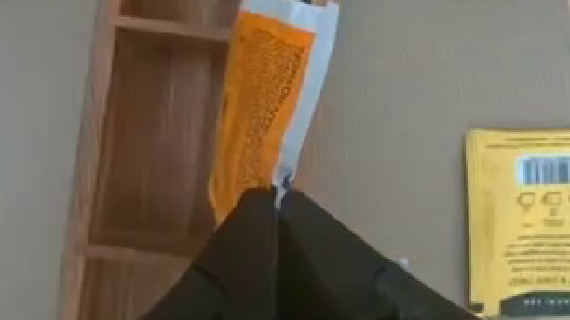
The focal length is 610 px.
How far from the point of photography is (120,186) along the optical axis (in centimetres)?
23.6

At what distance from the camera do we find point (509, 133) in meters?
0.256

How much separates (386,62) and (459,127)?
0.131 ft

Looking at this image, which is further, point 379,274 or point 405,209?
point 405,209

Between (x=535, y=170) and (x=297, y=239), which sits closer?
(x=297, y=239)

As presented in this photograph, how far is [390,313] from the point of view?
6.6 cm

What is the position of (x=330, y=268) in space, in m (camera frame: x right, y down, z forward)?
(0.005, 0.013, 0.077)

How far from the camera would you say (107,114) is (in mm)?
198

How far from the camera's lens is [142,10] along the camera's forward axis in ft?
0.764

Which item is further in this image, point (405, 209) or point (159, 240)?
point (405, 209)

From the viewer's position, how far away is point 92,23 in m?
0.241

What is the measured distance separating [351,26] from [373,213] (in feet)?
0.253

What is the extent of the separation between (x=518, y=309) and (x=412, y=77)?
0.337ft

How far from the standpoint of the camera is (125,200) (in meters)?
0.236

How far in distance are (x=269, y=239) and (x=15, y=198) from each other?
0.625 feet

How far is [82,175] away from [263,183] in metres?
0.099

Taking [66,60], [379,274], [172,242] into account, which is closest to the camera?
[379,274]

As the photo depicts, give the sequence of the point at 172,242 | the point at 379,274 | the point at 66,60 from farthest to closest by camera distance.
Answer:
the point at 66,60 > the point at 172,242 > the point at 379,274

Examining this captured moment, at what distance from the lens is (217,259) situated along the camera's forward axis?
76mm

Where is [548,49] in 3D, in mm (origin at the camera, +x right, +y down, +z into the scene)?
(108, -46, 260)

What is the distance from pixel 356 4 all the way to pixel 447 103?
0.182 feet

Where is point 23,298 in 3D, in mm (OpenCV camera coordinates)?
(-108, 57, 242)

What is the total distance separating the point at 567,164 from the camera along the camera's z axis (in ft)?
0.839
